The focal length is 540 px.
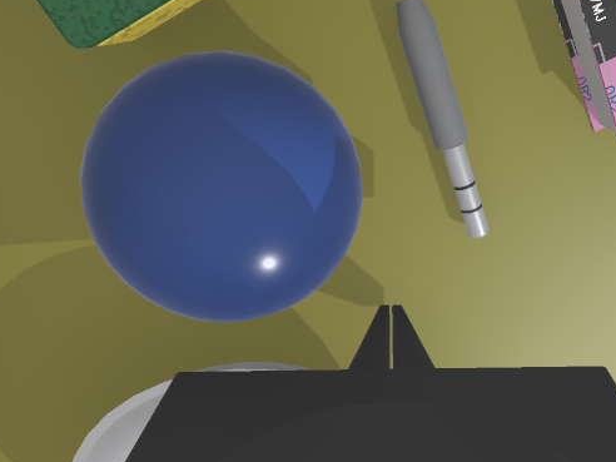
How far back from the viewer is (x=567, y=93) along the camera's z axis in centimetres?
14.2

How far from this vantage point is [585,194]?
5.99 inches

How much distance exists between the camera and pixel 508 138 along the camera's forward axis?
5.83 inches

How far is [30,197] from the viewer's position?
169 mm

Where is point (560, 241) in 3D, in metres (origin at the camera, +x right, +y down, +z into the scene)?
(0.079, 0.003, 0.158)

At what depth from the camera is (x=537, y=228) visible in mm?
158

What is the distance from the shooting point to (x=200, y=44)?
148 mm

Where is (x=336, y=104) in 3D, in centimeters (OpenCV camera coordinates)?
(0.9, -3.5, 15.0)

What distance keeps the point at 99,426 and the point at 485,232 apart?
12.2 cm

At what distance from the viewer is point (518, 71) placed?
141 millimetres

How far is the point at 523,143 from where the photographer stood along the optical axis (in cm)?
14.8
